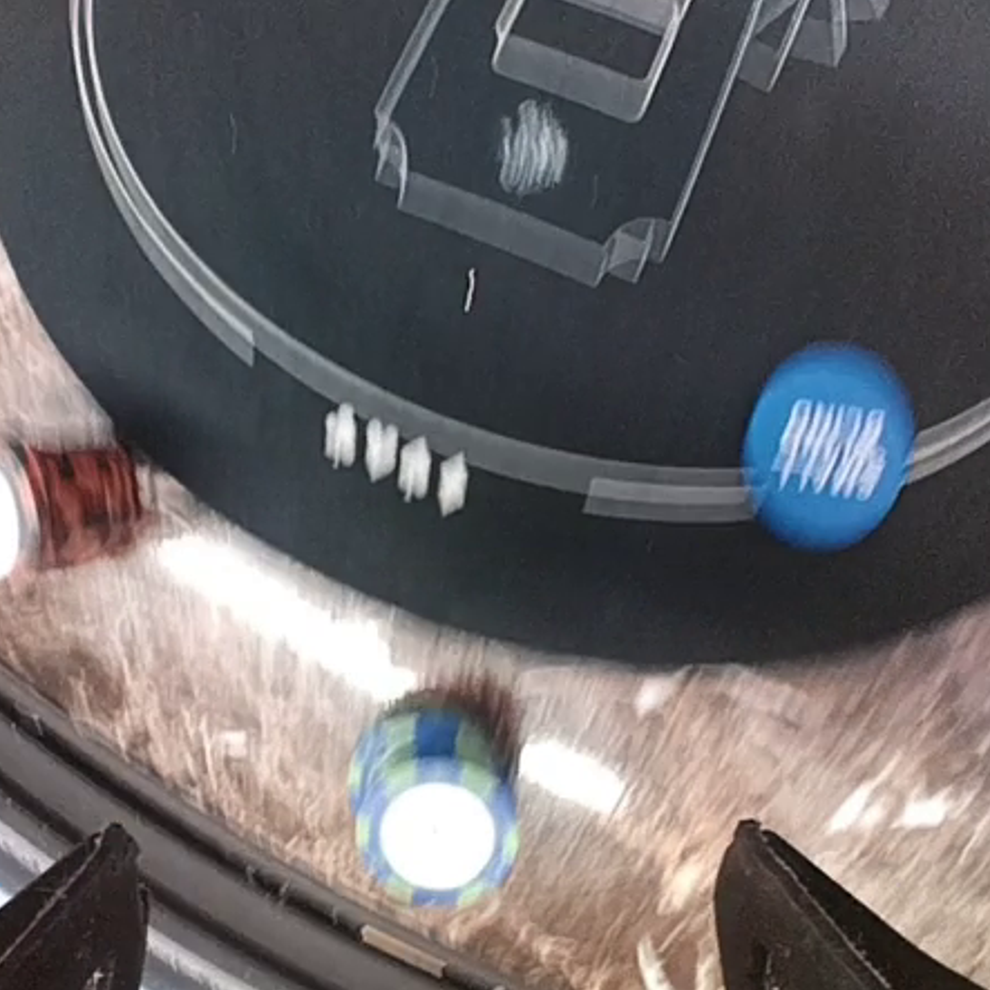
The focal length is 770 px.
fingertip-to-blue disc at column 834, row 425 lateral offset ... right 10.5 cm
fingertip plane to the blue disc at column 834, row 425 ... 10.9 cm
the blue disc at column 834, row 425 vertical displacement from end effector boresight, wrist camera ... up 2.6 cm
